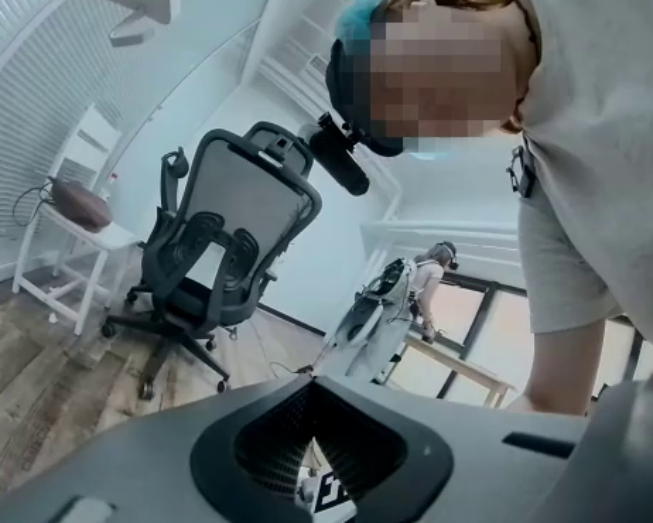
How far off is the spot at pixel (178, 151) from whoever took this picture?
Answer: 118 cm
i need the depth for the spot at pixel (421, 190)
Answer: 361 cm
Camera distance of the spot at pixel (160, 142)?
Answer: 137 cm
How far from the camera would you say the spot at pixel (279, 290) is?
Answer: 305 cm
